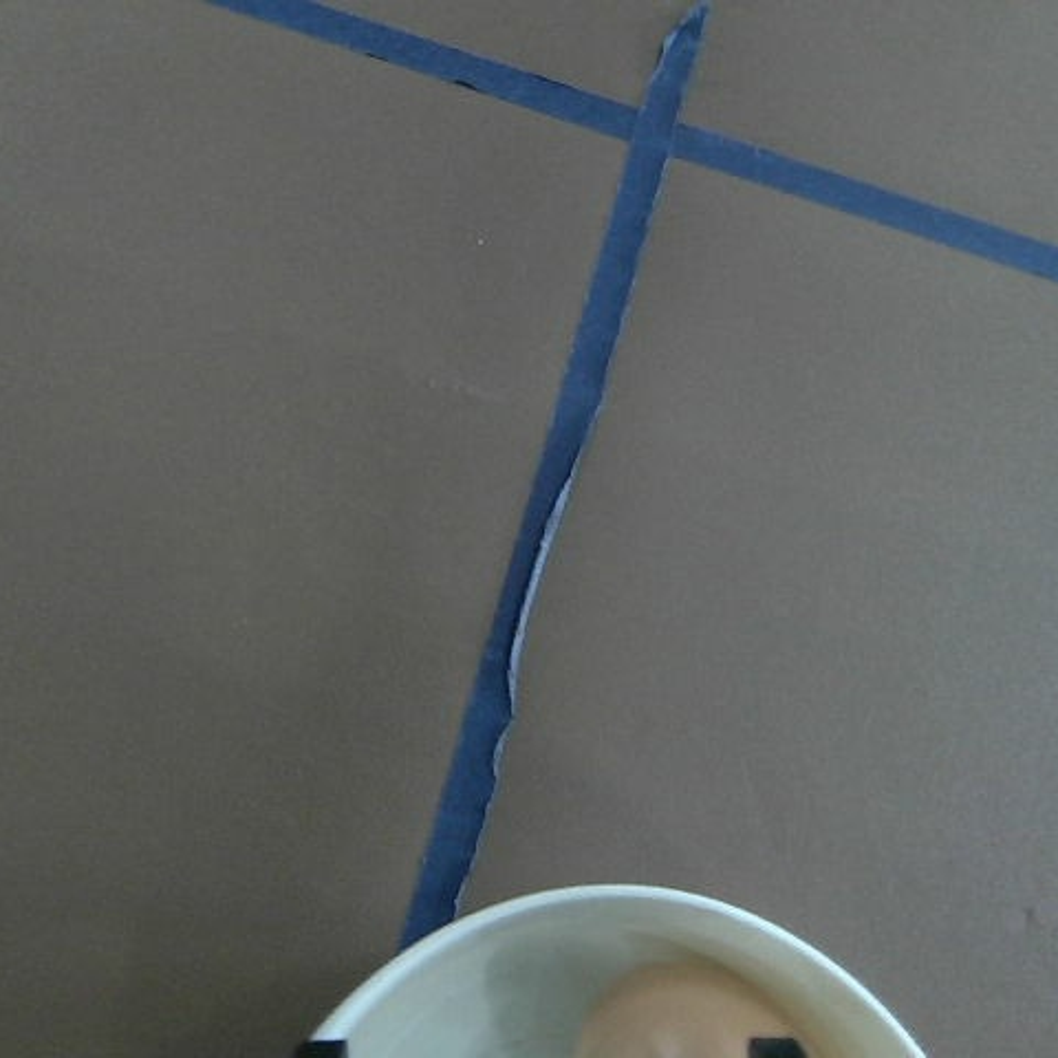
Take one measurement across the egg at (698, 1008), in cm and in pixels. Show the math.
Actual size ≈ 3.5 cm
Opposite edges: (596, 1008), (776, 1008)
Size in pixels = 776 − 596 = 180 px
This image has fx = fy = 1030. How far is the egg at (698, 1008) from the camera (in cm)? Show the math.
Depth = focal length × actual size ÷ size in pixels = 1030 × 3.5 ÷ 180 = 20.0 cm
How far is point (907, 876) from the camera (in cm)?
21.9
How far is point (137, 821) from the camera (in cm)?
20.4
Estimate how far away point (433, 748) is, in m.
0.216
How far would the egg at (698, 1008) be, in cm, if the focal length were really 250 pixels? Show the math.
Depth = focal length × actual size ÷ size in pixels = 250 × 3.5 ÷ 180 = 4.9 cm
